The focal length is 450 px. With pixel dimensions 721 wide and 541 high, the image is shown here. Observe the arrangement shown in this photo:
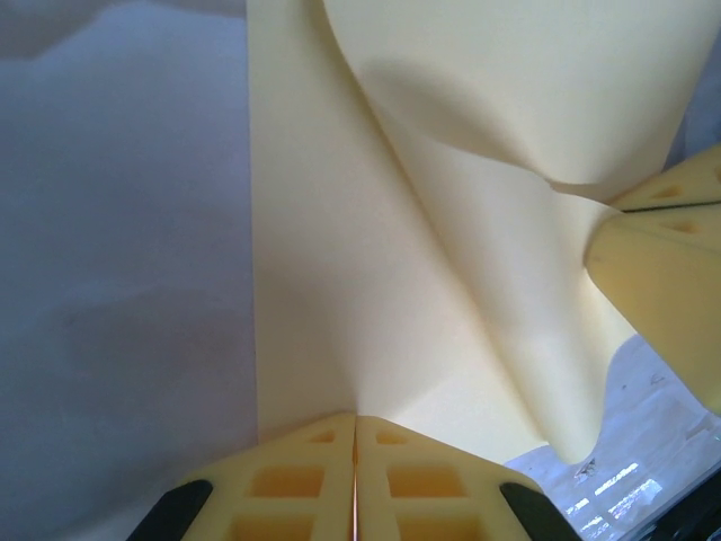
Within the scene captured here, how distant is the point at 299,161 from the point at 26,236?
0.034m

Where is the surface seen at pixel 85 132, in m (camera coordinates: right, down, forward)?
(-0.030, -0.016, 0.049)

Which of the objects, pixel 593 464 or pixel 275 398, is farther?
pixel 593 464

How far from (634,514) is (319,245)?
270 millimetres

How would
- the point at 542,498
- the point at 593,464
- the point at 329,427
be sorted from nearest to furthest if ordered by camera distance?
the point at 542,498 → the point at 329,427 → the point at 593,464

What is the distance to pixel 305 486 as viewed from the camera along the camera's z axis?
0.072 m

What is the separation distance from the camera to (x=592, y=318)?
105 millimetres

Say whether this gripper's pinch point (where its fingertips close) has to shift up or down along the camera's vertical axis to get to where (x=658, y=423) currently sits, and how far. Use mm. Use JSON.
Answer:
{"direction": "down", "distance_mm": 30}

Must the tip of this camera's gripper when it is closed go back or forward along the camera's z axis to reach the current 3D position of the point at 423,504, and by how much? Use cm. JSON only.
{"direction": "back", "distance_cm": 3.5}

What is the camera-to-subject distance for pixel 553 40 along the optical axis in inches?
2.89

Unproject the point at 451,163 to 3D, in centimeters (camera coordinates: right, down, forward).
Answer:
(1.5, -1.7, 6.8)

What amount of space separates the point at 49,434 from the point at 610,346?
13.2 centimetres

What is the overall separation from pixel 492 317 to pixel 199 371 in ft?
0.187

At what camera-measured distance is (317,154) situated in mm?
62

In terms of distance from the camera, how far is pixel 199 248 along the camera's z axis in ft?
0.199

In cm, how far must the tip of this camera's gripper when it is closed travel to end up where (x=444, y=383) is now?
2.3

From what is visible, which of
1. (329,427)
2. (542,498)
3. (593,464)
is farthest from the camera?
(593,464)

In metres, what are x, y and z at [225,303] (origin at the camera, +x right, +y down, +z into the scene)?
(-0.019, 0.004, 0.066)

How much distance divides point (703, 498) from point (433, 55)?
1.197 ft

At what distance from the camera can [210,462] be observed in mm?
78

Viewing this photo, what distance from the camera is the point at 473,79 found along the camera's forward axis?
0.069 m

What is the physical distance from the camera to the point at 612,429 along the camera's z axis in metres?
0.167

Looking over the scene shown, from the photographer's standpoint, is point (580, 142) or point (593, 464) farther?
point (593, 464)

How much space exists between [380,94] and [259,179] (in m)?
0.021

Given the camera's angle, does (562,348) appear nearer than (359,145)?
No

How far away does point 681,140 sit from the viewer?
105 mm

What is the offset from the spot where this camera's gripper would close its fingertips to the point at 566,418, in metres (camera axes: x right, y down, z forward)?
(0.052, 0.002, 0.015)
